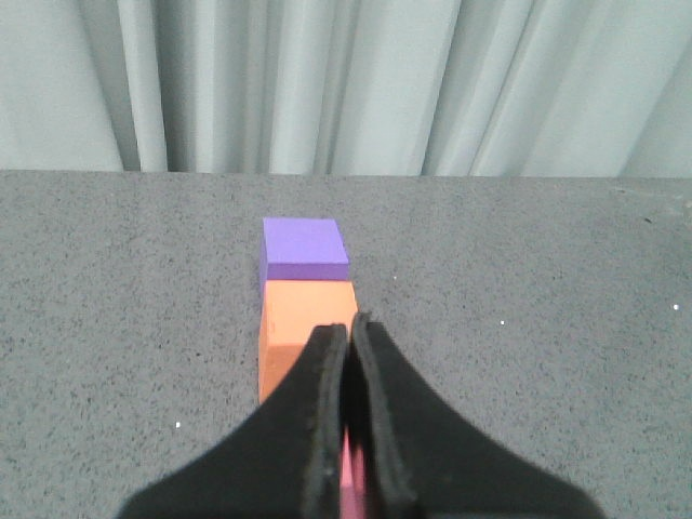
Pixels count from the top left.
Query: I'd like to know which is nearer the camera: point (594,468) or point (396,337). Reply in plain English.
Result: Closer: point (594,468)
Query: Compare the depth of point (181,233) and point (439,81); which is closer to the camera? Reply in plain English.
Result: Should be point (181,233).
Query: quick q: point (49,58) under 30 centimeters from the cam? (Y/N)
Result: N.
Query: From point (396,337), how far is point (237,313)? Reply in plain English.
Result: Approximately 12.7 centimeters.
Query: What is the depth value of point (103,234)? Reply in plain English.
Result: It's about 47.7 centimeters away.
